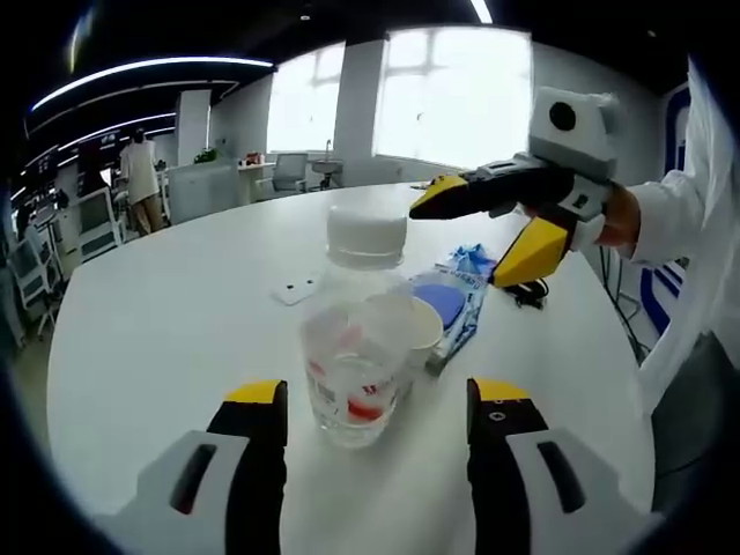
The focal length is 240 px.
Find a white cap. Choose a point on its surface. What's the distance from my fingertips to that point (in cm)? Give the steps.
Where the fingertips would meet: pixel (373, 369), depth ≈ 12.4 cm
White cap: pixel (365, 239), depth ≈ 8.7 cm
Forward = object depth - fingertip depth = 8.7 - 12.4 = -3.7 cm
Right of the fingertips ≈ -0.2 cm
Down from the fingertips ≈ -6.3 cm
Distance = sqrt(forward^2 + right^2 + down^2) = sqrt((-3.7)^2 + (-0.2)^2 + (-6.3)^2) = 7.3 cm
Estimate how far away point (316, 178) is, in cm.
299.5
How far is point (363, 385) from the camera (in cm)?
10.5
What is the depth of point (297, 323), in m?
0.28
